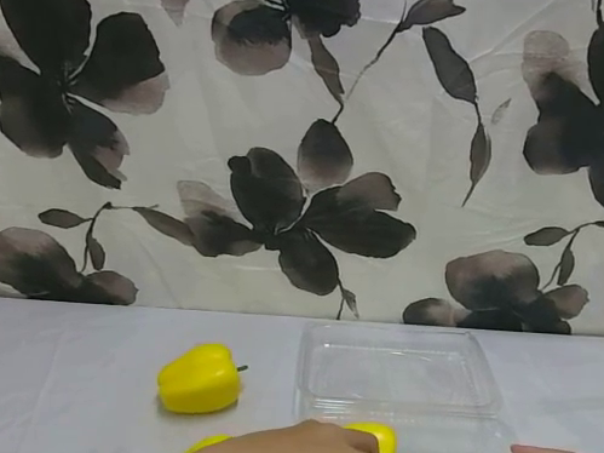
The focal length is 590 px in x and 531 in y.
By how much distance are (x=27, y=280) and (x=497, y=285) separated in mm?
643

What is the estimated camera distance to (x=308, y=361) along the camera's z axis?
2.380 feet

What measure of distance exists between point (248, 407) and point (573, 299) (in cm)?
46.4

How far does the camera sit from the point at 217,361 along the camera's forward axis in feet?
2.161

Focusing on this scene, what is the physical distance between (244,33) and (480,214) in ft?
1.161

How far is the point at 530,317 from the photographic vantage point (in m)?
0.803

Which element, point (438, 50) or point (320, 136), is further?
point (320, 136)

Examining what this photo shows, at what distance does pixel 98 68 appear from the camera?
0.643m

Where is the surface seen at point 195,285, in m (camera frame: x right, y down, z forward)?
(-0.145, 0.089, 0.812)

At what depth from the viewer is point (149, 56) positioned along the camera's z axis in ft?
2.061

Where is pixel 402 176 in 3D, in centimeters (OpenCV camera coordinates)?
(11.5, -6.4, 67.3)

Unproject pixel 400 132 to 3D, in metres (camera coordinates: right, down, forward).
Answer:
(0.107, -0.112, 0.633)

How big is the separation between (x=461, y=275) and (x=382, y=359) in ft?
0.525

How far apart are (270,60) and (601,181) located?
1.325 feet

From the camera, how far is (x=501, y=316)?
2.647ft

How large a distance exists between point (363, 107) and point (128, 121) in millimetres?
265

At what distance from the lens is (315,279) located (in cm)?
78.1

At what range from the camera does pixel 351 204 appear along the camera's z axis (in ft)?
2.348

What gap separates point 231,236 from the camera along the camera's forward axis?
29.72 inches
